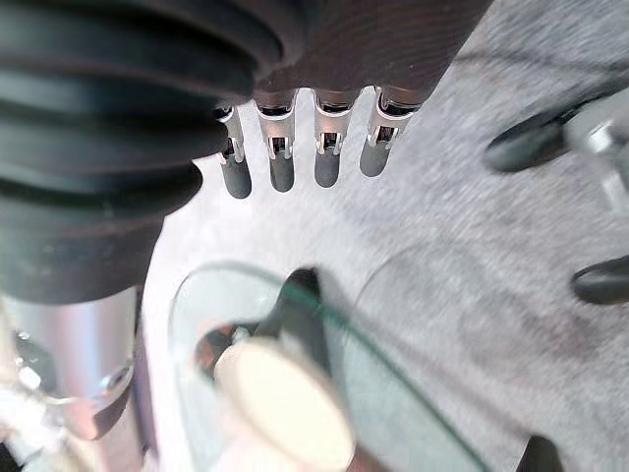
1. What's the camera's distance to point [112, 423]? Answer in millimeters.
120 millimeters
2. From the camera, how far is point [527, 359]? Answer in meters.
0.613 meters
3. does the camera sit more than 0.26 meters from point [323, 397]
yes
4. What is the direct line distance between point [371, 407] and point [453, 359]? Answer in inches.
12.8 inches
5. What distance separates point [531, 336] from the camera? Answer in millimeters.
595 millimeters
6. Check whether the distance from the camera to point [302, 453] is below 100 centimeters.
yes
